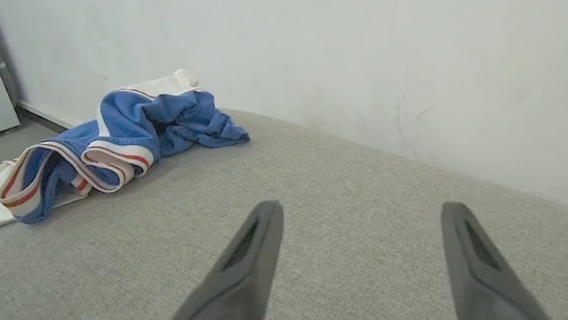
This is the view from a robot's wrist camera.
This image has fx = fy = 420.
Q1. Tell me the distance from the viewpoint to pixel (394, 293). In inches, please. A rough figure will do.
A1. 10 inches

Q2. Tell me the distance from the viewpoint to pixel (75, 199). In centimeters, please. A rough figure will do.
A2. 40 centimeters

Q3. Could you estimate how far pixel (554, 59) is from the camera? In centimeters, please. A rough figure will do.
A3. 40 centimeters

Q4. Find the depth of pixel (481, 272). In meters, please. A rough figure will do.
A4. 0.08 meters

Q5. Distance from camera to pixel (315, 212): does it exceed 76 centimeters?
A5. nope

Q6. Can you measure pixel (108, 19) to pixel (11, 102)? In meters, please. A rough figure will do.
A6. 0.82 meters

